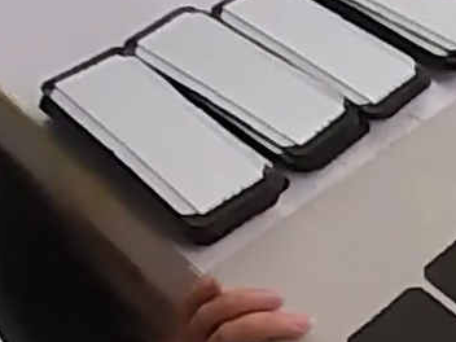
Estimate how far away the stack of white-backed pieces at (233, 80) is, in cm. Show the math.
Edge pixels: (146, 28), (344, 152)
Actual span ≈ 16.9 cm
Span in the image = √((344 - 146)² + (152 - 28)²) = 234 px
Focal length ≈ 830 px
Distance = focal length · actual span / span in the image = 830 · 16.9 / 234 = 59.9 cm
